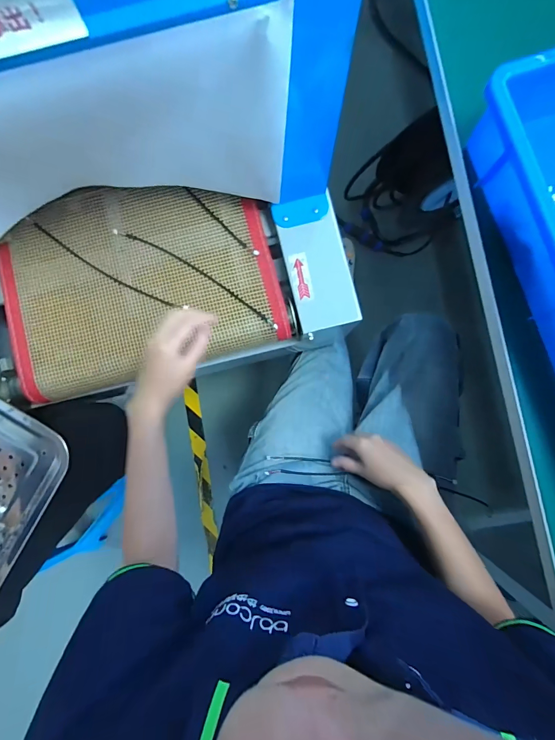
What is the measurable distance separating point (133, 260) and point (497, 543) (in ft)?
2.571

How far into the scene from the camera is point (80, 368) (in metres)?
0.504

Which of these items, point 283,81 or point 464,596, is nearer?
point 283,81

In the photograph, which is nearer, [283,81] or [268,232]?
[283,81]

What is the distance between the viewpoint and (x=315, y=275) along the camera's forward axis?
485 mm

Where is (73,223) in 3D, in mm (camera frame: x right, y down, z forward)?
(-299, -216, 514)

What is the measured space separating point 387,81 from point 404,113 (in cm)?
11.5

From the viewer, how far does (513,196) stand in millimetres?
332

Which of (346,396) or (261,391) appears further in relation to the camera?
(261,391)

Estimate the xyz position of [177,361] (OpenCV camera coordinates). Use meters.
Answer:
(-0.111, -0.009, 0.388)

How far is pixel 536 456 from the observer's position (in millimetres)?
338

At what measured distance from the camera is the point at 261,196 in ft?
1.558

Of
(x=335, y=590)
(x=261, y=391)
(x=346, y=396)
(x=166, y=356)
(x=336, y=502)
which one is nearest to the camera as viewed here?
(x=335, y=590)

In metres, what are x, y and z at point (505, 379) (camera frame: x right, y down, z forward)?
(0.234, 0.009, 0.359)

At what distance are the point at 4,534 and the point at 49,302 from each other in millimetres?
333

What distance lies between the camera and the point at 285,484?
0.532m

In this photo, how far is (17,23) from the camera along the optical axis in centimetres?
22.1

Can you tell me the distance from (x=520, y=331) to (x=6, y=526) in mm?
694

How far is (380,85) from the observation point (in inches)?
42.12

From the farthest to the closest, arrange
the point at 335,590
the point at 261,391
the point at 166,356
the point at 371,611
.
the point at 261,391 → the point at 166,356 → the point at 335,590 → the point at 371,611

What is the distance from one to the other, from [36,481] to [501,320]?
613 mm

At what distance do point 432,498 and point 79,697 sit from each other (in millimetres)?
378

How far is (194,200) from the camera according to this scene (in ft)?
1.686
